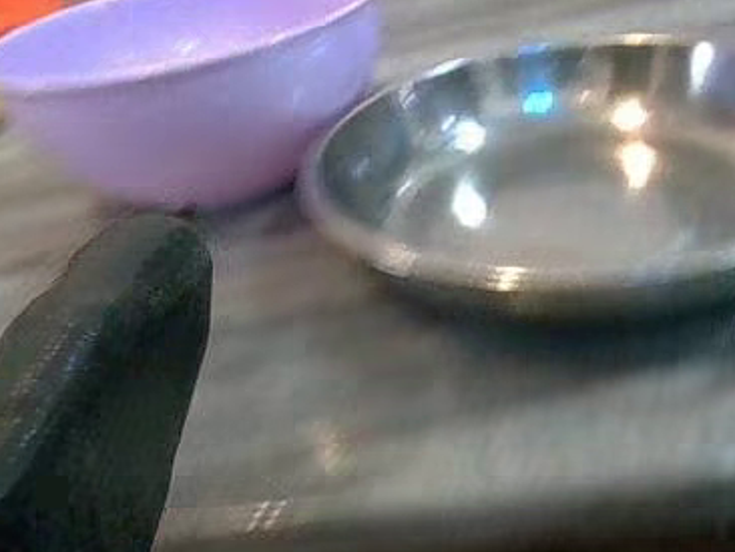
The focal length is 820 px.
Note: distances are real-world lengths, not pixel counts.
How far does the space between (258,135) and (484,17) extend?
242 mm

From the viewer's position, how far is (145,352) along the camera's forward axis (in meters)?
0.079

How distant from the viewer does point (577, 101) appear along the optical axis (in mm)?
276

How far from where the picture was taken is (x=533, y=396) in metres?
0.184

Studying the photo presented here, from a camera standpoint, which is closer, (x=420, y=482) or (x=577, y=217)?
(x=420, y=482)

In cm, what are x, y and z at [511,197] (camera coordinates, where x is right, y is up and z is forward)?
(4.5, 2.5, 25.4)

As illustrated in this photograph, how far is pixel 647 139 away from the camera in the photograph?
25.8 cm

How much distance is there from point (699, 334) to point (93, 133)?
0.590 ft

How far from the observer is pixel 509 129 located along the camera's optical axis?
27.7 centimetres

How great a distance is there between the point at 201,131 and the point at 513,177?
3.89 inches

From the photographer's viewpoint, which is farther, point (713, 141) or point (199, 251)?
point (713, 141)

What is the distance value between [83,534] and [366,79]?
0.735ft

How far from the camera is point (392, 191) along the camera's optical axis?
25.5 centimetres

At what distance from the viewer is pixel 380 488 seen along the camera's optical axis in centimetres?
17.3

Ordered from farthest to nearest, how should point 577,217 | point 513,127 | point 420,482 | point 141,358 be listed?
1. point 513,127
2. point 577,217
3. point 420,482
4. point 141,358

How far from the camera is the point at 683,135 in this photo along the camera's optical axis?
0.253m

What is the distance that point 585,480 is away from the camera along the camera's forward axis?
0.165 metres

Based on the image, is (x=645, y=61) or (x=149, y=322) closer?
(x=149, y=322)

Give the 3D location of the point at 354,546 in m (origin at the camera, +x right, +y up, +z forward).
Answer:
(-0.002, -0.056, 0.174)

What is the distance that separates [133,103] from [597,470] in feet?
0.528

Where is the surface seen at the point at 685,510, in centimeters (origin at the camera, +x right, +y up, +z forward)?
(6.4, -4.7, 16.3)

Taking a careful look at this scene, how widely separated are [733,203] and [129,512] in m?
0.195

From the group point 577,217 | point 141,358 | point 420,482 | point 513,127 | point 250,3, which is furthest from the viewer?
point 250,3
